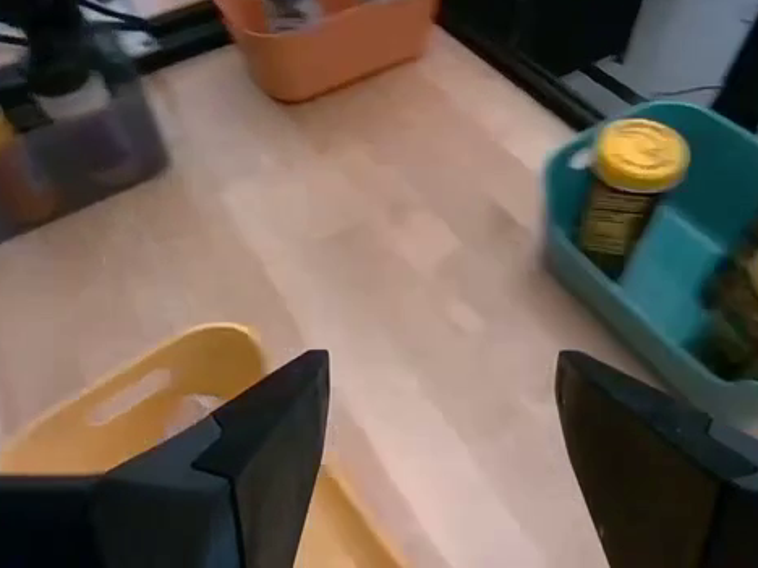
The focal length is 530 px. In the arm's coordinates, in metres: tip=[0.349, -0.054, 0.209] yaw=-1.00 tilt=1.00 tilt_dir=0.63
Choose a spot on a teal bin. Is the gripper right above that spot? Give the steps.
Teal bin: at (679, 238)
Going straight down, the gripper lands at: (453, 551)
Offset right in the picture ~ 0.183 m
Offset up in the picture ~ 0.209 m
Picture right, in the arm's axes = (cos(yaw), sin(yaw)) = (cos(-1.00), sin(-1.00)) = (0.540, -0.841)
Picture up, in the arm's axes = (-sin(yaw), cos(yaw)) = (0.841, 0.540)
Move = offset right * picture right + offset up * picture up = 0.183 * (0.540, -0.841) + 0.209 * (0.841, 0.540) = (0.275, -0.041) m
Target = tip + move = (0.349, -0.054) + (0.275, -0.041) = (0.624, -0.095) m
Length of the move = sqrt(0.275**2 + (-0.041)**2) = 0.278 m
Lined up (within 0.02 m)? 0.278 >= 0.02, so no
